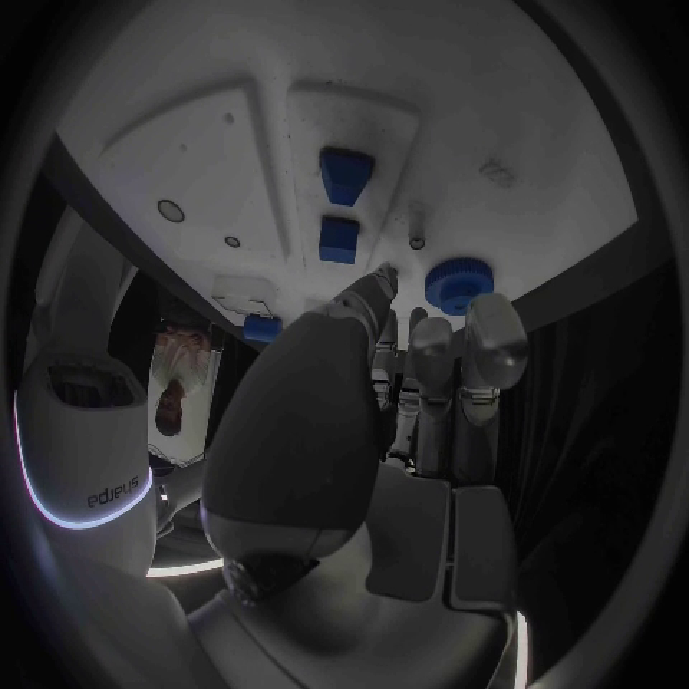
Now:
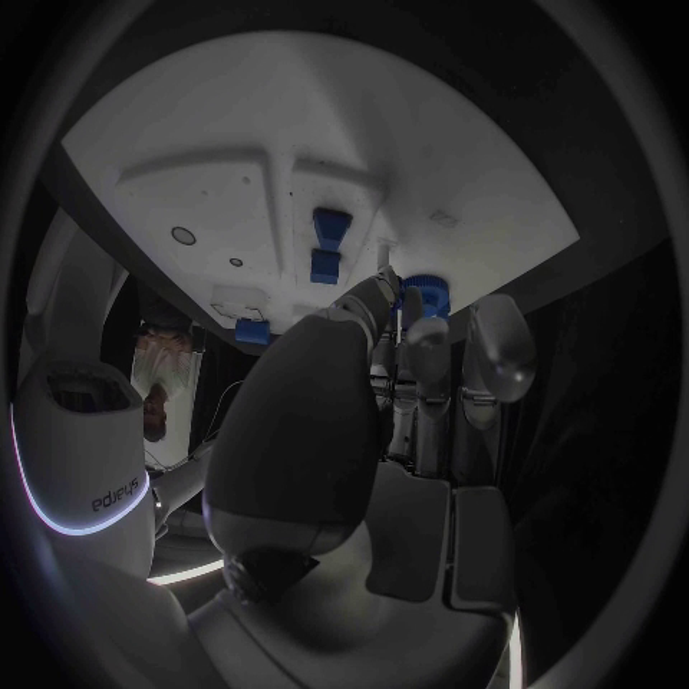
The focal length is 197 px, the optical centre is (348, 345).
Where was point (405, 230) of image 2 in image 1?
[446, 189]
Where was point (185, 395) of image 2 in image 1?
[203, 392]
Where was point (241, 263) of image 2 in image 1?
[239, 243]
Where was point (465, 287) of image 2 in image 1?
[513, 278]
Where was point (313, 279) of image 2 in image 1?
[324, 256]
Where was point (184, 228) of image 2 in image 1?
[170, 201]
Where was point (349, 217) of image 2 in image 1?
[370, 161]
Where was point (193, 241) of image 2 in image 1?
[181, 218]
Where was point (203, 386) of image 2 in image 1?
[221, 385]
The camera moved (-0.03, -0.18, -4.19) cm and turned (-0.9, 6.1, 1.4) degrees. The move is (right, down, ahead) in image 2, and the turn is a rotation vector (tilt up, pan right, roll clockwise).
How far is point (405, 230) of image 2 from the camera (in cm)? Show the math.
In image 1: (446, 189)
Lens distortion: too large to triangulate
Depth ~ 13.0 cm
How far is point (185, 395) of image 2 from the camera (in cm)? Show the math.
In image 1: (203, 392)
Lens distortion: too large to triangulate
Depth ~ 148.9 cm
